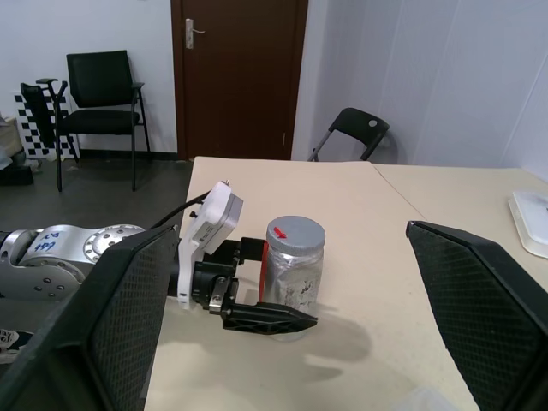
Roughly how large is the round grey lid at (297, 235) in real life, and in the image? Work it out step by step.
Real span ~ 4.9 cm
Edges: (266, 235), (324, 235)
Apparent span = 324 - 266 = 58 px
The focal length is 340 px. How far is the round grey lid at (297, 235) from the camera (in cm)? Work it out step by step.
Depth = focal length * real span / apparent span = 340 * 4.9 / 58 = 28.7 cm
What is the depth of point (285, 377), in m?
0.283
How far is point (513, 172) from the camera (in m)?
0.836
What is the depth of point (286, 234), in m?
0.281
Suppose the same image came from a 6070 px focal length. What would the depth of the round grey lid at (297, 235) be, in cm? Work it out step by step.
Depth = focal length * real span / apparent span = 6070 * 4.9 / 58 = 512.8 cm
